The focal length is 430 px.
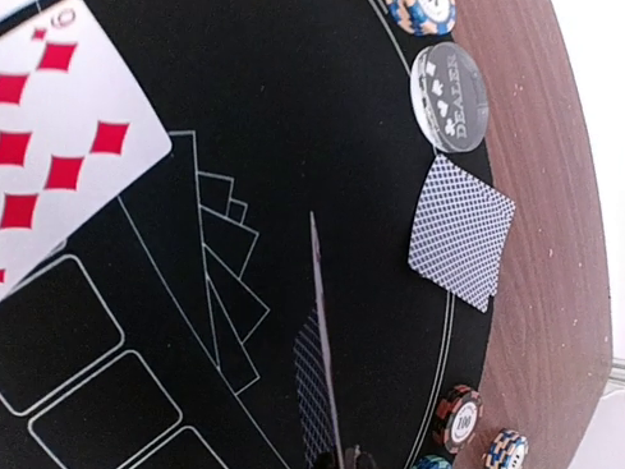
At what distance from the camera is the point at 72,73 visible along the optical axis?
11.0 cm

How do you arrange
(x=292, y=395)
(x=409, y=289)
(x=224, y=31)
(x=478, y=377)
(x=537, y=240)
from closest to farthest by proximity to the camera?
(x=224, y=31) → (x=292, y=395) → (x=409, y=289) → (x=478, y=377) → (x=537, y=240)

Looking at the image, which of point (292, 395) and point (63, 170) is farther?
point (292, 395)

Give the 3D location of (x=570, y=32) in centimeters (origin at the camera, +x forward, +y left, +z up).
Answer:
(35.8, -26.3, 21.0)

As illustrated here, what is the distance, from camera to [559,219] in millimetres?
331

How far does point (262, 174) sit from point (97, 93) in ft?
0.21

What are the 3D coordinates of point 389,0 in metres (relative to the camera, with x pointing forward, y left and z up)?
(0.188, -0.036, 0.114)

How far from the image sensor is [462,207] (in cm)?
22.7

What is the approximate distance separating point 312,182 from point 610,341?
1.797 feet

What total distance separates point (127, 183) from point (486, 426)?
11.00 inches

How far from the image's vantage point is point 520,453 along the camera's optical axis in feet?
0.92

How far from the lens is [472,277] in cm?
23.5

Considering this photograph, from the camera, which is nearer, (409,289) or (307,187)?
(307,187)

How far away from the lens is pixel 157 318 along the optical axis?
0.13 meters

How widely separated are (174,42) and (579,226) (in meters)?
0.39

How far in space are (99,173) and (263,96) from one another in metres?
0.07

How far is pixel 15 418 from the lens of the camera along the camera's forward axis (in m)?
0.10

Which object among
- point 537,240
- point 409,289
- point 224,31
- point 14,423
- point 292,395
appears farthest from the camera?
point 537,240

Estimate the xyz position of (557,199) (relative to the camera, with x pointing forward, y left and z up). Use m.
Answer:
(0.329, -0.209, 0.030)

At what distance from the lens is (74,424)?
0.12 m

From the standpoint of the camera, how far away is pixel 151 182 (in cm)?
13.0

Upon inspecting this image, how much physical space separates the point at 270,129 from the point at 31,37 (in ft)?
0.29

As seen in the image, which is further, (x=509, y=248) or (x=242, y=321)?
(x=509, y=248)
